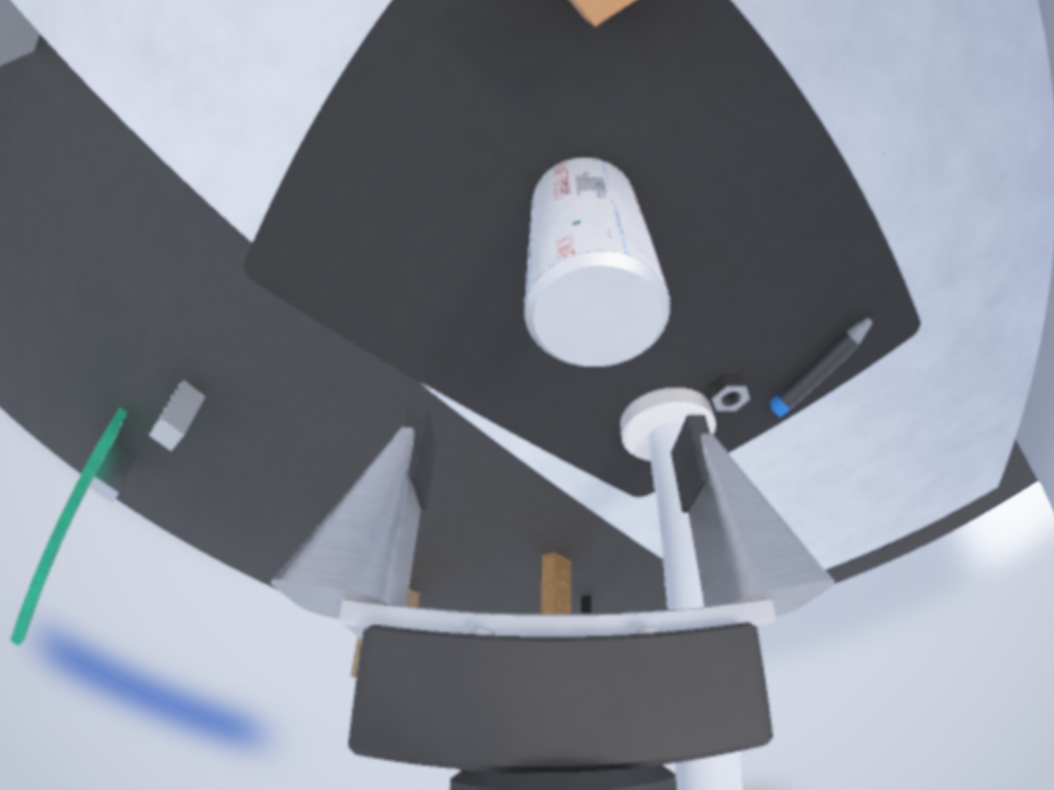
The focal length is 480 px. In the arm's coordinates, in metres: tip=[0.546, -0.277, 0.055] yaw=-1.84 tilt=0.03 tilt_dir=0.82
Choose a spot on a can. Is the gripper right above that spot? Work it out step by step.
Can: at (592, 268)
Where the gripper would land: (556, 271)
Gap right in the picture ≈ 0.014 m
Gap up in the picture ≈ 0.004 m
Picture right, in the arm's axes = (cos(yaw), sin(yaw)) = (cos(-1.84), sin(-1.84)) = (-0.266, -0.964)
Picture up, in the arm's axes = (-sin(yaw), cos(yaw)) = (0.964, -0.266)
Move = gap right × picture right + gap up × picture up = 0.014 × (-0.266, -0.964) + 0.004 × (0.964, -0.266) = (0.000, -0.015) m
Target = tip + move = (0.546, -0.277) + (0.000, -0.015) = (0.546, -0.292) m
Distance to move = √(0.000² + (-0.015)²) = 0.015 m
Lined up (within 0.02 m)? 0.015 < 0.02, so yes
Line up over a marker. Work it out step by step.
Marker: at (821, 366)
Where the gripper would land: (556, 271)
Gap right in the picture ≈ 0.250 m
Gap up in the picture ≈ -0.146 m
Picture right, in the arm's axes = (cos(yaw), sin(yaw)) = (cos(-1.84), sin(-1.84)) = (-0.266, -0.964)
Picture up, in the arm's axes = (-sin(yaw), cos(yaw)) = (0.964, -0.266)
Move = gap right × picture right + gap up × picture up = 0.250 × (-0.266, -0.964) + (-0.146) × (0.964, -0.266) = (-0.207, -0.202) m
Target = tip + move = (0.546, -0.277) + (-0.207, -0.202) = (0.339, -0.479) m
Distance to move = √((-0.207)² + (-0.202)²) = 0.289 m
Lined up before moving (within 0.02 m)? 0.289 ≥ 0.02, so no
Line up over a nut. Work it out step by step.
Nut: at (727, 384)
Where the gripper would land: (556, 271)
Gap right in the picture ≈ 0.162 m
Gap up in the picture ≈ -0.173 m
Picture right, in the arm's axes = (cos(yaw), sin(yaw)) = (cos(-1.84), sin(-1.84)) = (-0.266, -0.964)
Picture up, in the arm's axes = (-sin(yaw), cos(yaw)) = (0.964, -0.266)
Move = gap right × picture right + gap up × picture up = 0.162 × (-0.266, -0.964) + (-0.173) × (0.964, -0.266) = (-0.210, -0.110) m
Target = tip + move = (0.546, -0.277) + (-0.210, -0.110) = (0.336, -0.387) m
Distance to move = √((-0.210)² + (-0.110)²) = 0.237 m
Lined up before moving (within 0.02 m)? 0.237 ≥ 0.02, so no
